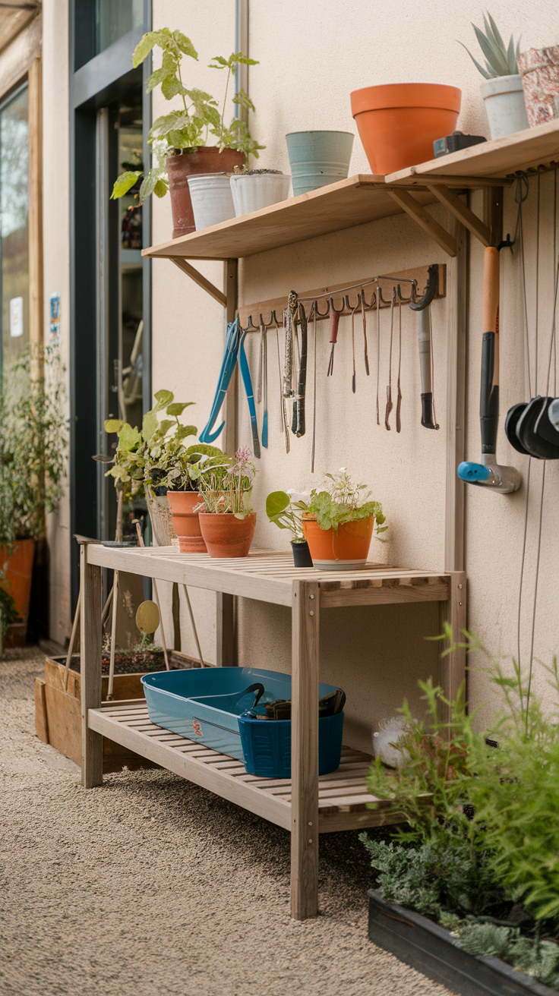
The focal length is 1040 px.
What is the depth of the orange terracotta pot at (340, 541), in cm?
246.7
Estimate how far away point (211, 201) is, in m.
3.078
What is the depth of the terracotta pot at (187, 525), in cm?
302.7
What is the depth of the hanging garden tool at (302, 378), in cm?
296.5
